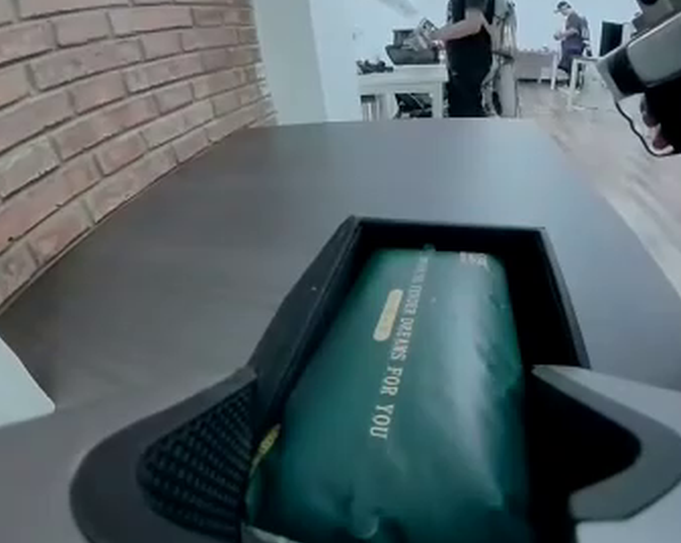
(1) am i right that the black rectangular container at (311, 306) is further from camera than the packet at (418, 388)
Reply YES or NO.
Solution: YES
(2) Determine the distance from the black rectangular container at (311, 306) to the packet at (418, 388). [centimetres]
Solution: approx. 6.6 centimetres
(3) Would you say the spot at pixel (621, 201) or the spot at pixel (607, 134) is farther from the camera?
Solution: the spot at pixel (607, 134)
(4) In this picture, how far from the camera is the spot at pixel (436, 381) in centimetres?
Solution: approx. 8.7 centimetres
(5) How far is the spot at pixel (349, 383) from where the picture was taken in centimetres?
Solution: approx. 9.5 centimetres
